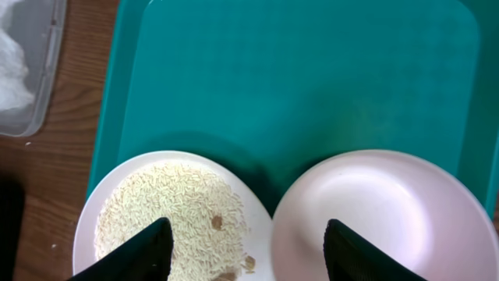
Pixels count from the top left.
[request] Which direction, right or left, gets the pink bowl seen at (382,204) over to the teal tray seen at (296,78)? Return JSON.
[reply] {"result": "left"}
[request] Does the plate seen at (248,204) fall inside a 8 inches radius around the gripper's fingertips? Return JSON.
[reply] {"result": true}
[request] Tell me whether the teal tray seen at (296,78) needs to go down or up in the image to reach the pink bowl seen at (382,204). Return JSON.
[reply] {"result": "down"}
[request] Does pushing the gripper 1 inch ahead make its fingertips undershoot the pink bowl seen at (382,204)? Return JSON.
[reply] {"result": true}
